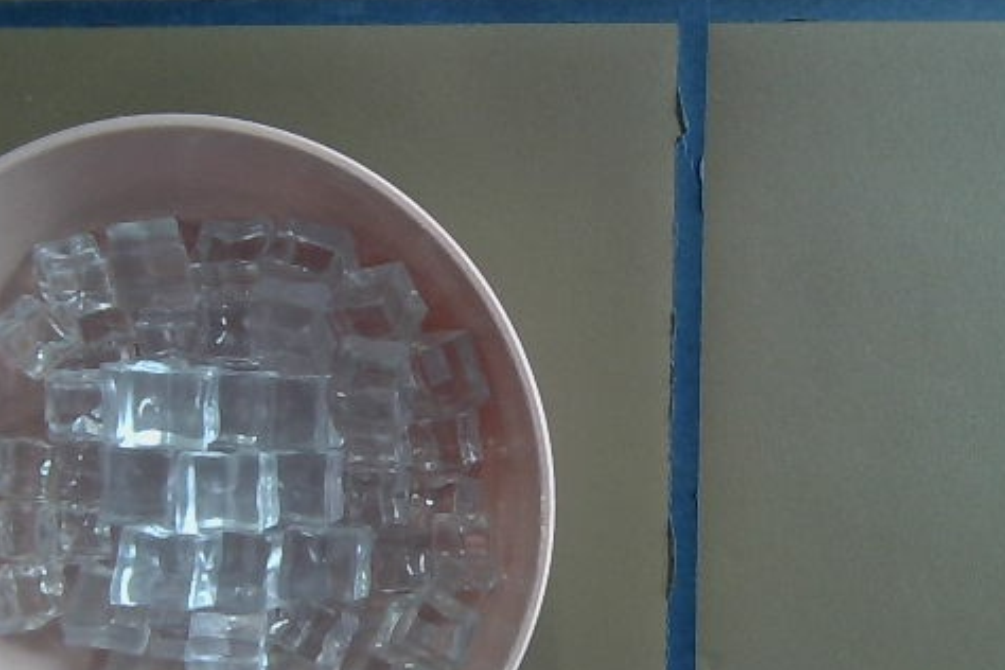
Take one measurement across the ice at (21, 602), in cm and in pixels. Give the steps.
Physical size: about 2.1 cm
Edge pixels: (21, 565), (21, 632)
Size in pixels = 632 - 565 = 67 px
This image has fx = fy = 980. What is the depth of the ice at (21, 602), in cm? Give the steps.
Distance = focal length * physical size / size in pixels = 980 * 2.1 / 67 = 30.7 cm
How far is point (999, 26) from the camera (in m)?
0.34
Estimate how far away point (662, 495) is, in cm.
34.7
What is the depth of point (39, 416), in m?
0.31
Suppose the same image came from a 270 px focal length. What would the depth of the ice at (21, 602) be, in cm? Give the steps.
Distance = focal length * physical size / size in pixels = 270 * 2.1 / 67 = 8.5 cm
